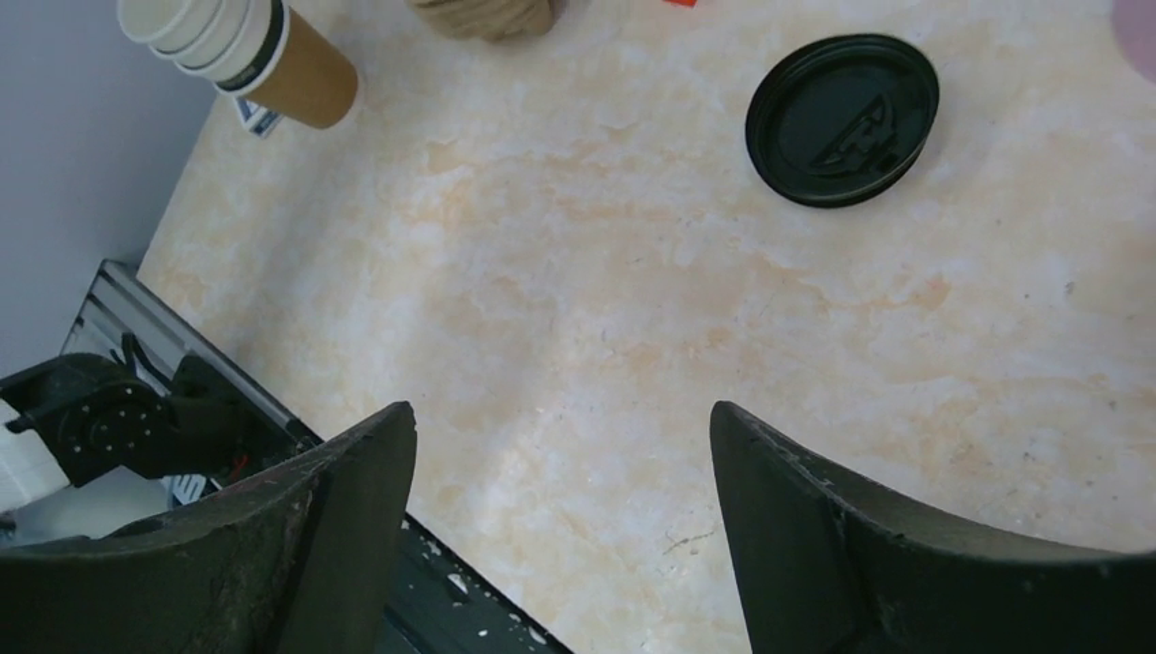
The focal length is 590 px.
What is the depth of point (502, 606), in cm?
37.8
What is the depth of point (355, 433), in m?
0.117
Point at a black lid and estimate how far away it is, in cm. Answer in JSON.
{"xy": [844, 102], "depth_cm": 31.6}
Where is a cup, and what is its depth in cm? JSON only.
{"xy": [299, 78], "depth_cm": 45.2}
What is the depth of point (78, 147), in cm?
58.3
